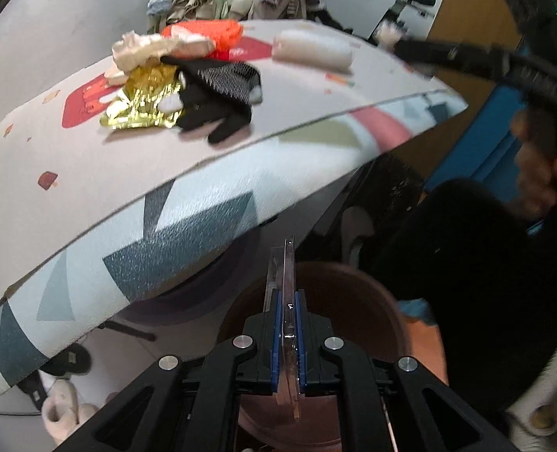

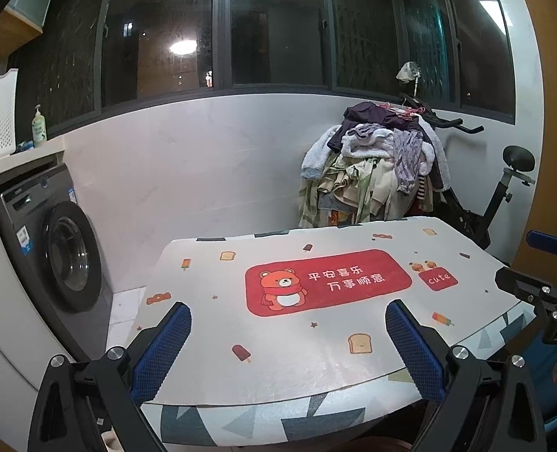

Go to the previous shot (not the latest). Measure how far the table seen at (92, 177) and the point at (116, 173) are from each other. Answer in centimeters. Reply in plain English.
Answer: roughly 2.7 centimetres
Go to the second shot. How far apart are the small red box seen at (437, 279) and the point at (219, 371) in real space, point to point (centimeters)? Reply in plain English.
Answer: About 51.6 centimetres apart.
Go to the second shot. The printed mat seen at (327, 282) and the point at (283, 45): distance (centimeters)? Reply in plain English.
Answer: Approximately 147.8 centimetres.
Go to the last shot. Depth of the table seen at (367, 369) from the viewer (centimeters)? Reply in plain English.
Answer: It's 31.2 centimetres away.
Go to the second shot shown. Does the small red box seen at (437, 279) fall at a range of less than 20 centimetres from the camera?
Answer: No
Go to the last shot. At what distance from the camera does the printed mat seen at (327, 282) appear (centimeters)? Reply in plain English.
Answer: Somewhere near 51.9 centimetres.
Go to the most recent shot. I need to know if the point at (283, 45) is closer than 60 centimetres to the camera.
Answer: No
